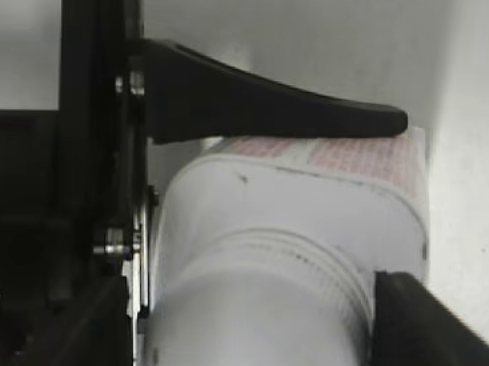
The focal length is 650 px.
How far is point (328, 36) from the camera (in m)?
0.211
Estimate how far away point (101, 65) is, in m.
0.156
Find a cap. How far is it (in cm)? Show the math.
Location: (256, 362)
Opposite edges: (148, 331), (364, 360)
Apparent size = sqrt((364 - 148)**2 + (360 - 331)**2) = 218 px
Real size ~ 3.8 cm
Distance = focal length * real size / apparent size = 650 * 3.8 / 218 = 11.3 cm
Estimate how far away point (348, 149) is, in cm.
15.1
